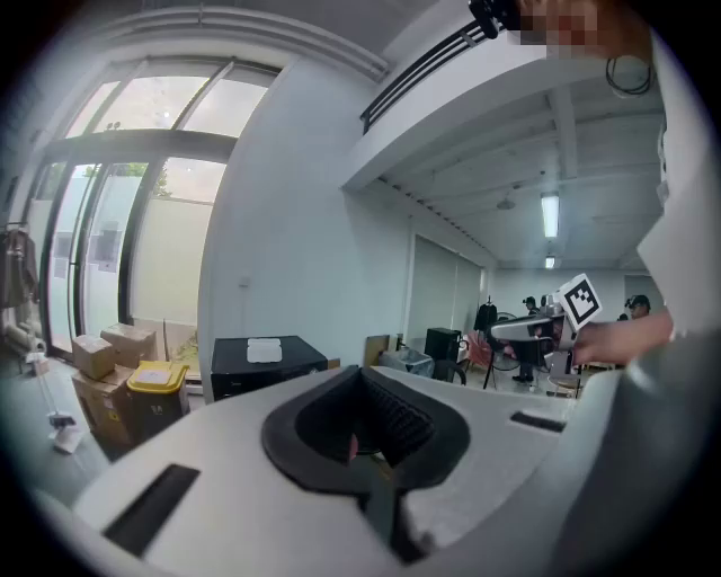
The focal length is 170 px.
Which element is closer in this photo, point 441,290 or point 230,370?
point 230,370

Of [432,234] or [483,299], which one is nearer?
[432,234]

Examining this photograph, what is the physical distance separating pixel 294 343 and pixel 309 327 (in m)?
0.518

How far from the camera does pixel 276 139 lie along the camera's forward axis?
1.356 metres

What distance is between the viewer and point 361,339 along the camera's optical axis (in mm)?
1968

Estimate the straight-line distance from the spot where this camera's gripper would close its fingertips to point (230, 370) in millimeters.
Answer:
829

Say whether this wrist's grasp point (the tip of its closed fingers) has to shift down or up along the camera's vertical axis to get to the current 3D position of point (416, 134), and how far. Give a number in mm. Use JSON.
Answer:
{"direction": "up", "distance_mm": 1112}

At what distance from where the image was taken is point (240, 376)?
61.3 cm

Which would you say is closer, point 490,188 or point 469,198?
point 490,188

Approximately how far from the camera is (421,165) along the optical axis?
5.172ft

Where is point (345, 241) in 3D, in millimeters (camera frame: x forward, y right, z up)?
(1836, -144, 475)

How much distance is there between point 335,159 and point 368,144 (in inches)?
22.34

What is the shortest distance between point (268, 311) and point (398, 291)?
1.614m

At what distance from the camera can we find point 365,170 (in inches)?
57.18

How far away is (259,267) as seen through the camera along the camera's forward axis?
1.379 meters

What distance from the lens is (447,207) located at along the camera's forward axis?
7.809 feet

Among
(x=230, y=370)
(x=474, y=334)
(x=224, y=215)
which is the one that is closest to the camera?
(x=230, y=370)

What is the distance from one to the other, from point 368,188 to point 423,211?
3.438ft

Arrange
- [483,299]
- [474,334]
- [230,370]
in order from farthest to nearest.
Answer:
1. [483,299]
2. [474,334]
3. [230,370]

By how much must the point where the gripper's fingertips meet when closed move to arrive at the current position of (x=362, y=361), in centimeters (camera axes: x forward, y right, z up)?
(187.5, 3.8, -88.4)

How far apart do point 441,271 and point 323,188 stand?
2.604 metres

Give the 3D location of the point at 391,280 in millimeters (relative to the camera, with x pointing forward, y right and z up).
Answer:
(2222, 437, 65)

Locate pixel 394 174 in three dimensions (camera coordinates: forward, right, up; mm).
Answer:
(1824, 440, 1339)

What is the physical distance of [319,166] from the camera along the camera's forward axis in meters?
1.632

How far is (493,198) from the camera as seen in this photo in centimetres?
179.6

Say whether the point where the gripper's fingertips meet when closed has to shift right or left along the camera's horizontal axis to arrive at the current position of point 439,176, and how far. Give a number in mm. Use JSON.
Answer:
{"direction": "right", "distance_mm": 947}

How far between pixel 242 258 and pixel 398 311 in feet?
6.361
